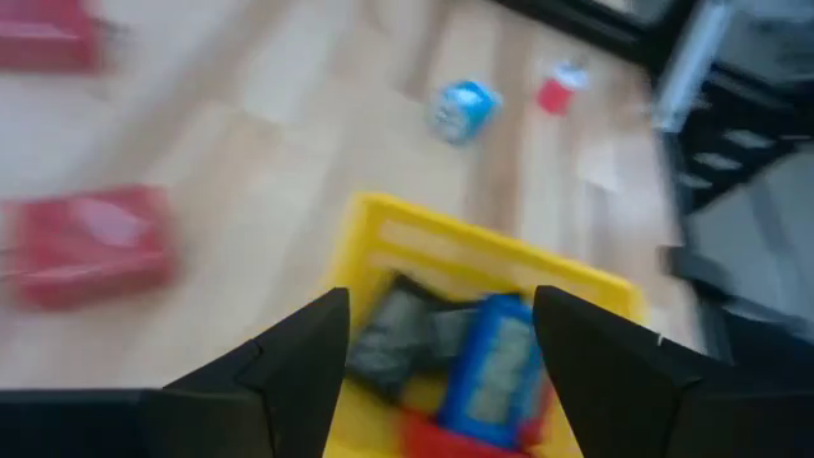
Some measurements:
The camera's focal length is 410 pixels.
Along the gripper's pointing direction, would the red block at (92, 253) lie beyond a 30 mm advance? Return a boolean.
true
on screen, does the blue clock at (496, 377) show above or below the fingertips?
The blue clock at (496, 377) appears below the fingertips in the shot.
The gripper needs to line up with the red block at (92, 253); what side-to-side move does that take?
About 149 mm to the left.
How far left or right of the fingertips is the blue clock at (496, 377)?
My estimate is 29 mm to the right.
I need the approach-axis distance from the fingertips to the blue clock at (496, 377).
I'd say 56 mm.
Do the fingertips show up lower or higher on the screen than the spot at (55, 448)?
The fingertips are higher in the shot.
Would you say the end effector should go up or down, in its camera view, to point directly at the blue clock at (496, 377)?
It has to go down to point at the blue clock at (496, 377).
